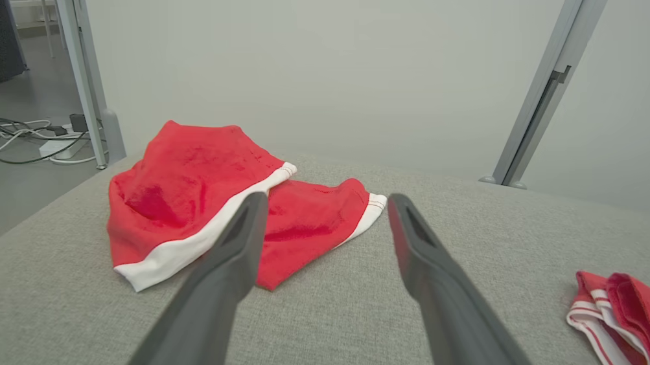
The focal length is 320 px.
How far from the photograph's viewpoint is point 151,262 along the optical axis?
22.7cm

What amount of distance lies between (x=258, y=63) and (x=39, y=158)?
0.994 m

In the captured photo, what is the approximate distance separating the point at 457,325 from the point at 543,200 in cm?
44.1

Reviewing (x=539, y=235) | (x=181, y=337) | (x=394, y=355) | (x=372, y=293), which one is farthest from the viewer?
(x=539, y=235)

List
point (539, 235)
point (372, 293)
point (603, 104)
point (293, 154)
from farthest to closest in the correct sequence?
point (603, 104), point (293, 154), point (539, 235), point (372, 293)

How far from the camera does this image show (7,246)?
0.896ft

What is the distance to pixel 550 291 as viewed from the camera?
25.6 centimetres

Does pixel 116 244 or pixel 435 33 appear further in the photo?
pixel 435 33

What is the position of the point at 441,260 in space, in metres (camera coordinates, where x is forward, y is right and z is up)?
(0.074, 0.027, -0.019)

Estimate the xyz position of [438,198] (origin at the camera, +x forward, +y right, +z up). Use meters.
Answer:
(0.376, 0.135, -0.019)

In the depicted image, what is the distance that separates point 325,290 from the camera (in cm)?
24.2

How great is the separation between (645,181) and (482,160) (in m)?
0.356

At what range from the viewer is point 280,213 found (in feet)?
0.912

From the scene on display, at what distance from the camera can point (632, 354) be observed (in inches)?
7.88

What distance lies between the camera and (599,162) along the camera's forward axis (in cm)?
65.9

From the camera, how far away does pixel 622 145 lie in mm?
629

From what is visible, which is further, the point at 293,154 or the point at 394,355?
the point at 293,154

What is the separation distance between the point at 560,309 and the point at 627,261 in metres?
0.135

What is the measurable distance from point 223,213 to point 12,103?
187.3cm

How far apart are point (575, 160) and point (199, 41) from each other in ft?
2.837

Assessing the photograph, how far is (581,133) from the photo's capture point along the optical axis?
638mm

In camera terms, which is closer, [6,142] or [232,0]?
[232,0]

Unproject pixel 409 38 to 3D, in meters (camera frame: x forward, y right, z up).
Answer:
(0.617, 0.164, 0.283)
